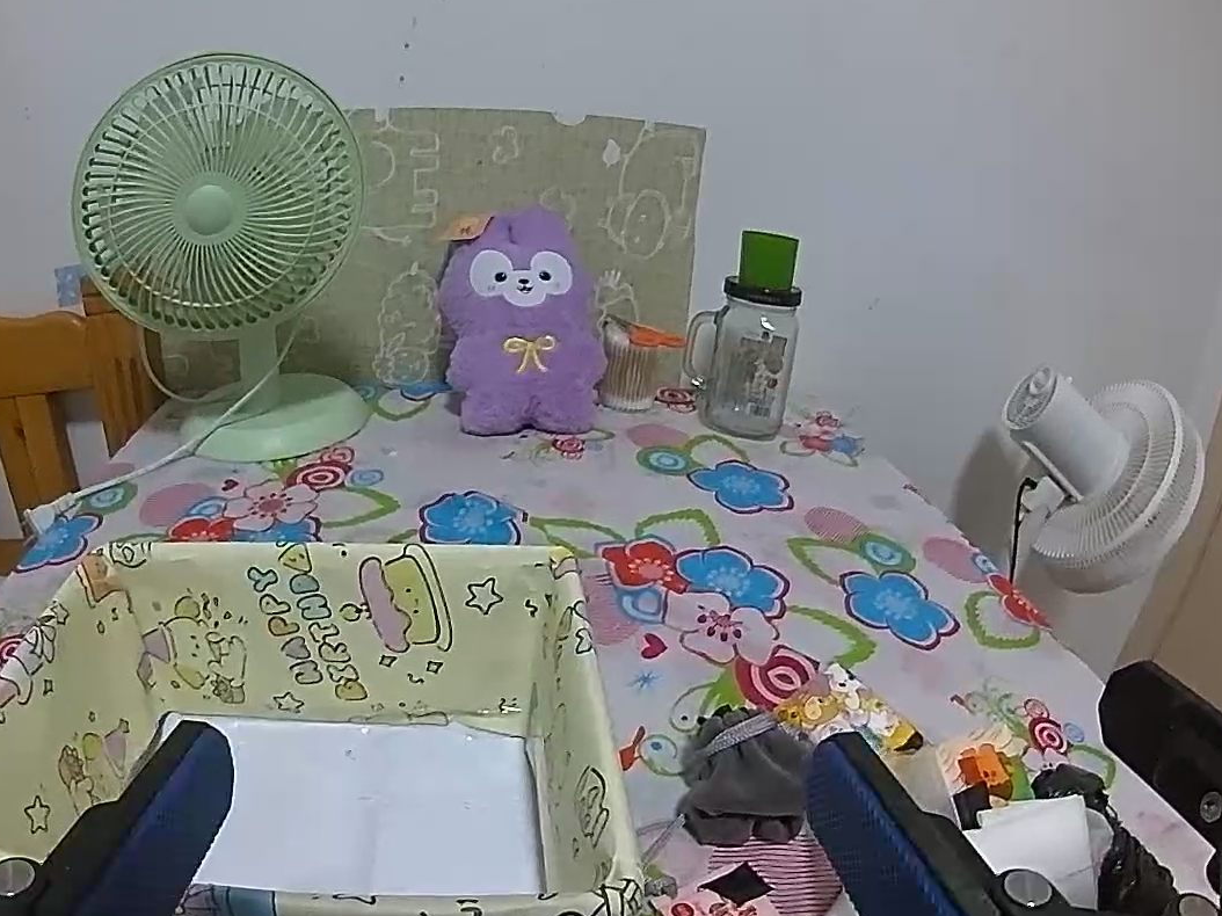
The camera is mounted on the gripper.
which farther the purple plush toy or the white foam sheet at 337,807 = purple plush toy
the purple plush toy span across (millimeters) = 123
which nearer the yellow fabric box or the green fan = yellow fabric box
